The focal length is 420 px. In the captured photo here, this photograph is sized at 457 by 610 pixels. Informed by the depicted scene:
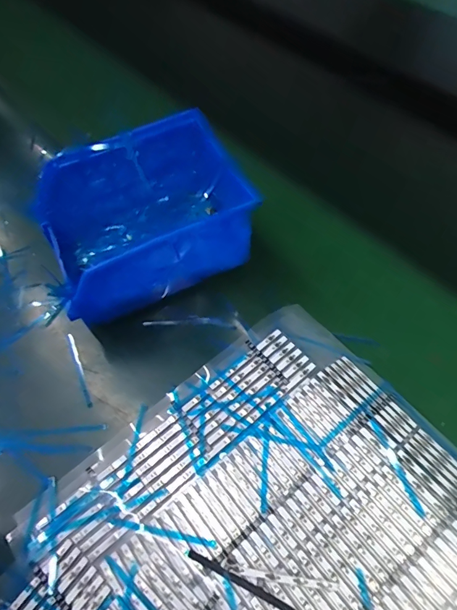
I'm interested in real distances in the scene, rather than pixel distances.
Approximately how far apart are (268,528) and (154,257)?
0.558 feet

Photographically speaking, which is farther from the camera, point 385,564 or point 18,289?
point 18,289

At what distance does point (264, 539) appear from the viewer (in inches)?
9.07

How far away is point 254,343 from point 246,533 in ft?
0.37

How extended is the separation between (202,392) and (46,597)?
0.445 feet

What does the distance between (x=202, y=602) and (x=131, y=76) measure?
0.75 meters

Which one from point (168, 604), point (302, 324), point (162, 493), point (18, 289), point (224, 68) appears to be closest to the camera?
point (168, 604)

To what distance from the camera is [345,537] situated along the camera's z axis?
22.7 cm

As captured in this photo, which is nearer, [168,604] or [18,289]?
[168,604]

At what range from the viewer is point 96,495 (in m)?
0.25

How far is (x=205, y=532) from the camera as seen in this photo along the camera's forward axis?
23.4cm

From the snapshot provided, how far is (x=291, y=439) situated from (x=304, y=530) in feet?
0.16

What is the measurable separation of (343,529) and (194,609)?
0.285ft

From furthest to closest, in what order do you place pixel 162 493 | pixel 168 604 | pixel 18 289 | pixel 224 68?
pixel 224 68, pixel 18 289, pixel 162 493, pixel 168 604

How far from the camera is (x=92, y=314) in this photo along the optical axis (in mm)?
286

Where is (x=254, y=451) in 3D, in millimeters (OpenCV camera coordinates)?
(15, 87, 253)

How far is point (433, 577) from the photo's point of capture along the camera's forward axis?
0.701 feet

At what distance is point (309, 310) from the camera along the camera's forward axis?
317mm

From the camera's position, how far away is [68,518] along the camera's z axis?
24.3 cm

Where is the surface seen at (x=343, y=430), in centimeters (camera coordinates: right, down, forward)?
(6.8, 7.4, 25.2)

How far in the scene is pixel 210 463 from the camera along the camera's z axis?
0.827 feet

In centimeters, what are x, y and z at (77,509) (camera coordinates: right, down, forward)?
(-8.7, 11.8, 24.5)

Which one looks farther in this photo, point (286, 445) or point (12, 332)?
point (12, 332)
